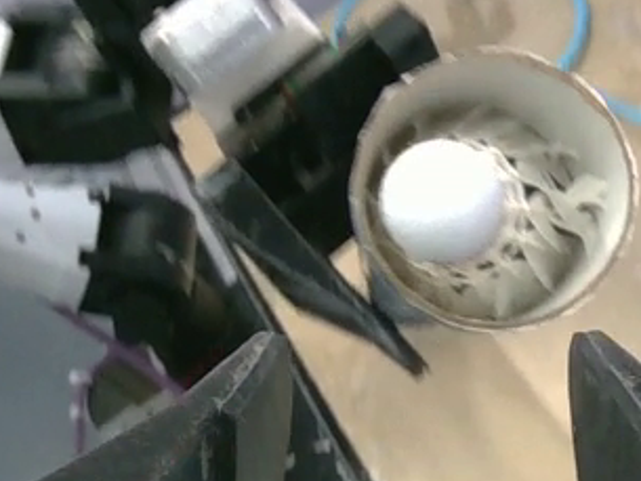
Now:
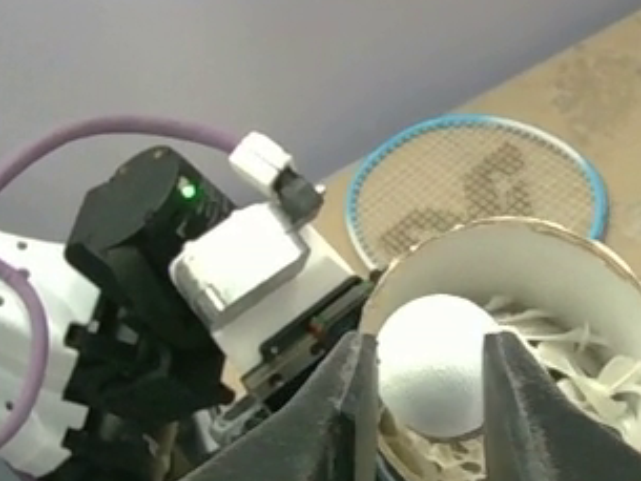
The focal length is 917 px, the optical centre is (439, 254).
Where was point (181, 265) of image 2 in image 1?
moved
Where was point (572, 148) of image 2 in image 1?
out of view
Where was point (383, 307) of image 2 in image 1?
moved
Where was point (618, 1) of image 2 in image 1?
out of view
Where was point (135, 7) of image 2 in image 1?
out of view
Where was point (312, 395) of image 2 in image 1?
on the gripper
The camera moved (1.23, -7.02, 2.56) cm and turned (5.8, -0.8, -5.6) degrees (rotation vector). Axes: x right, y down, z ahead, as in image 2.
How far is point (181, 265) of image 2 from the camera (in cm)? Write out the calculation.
Same point in image 1: it moved, so can't triangulate
Estimated depth ~ 32.6 cm
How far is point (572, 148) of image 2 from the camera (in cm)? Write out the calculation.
Same point in image 1: out of view, so can't triangulate
Estimated depth ~ 79.1 cm
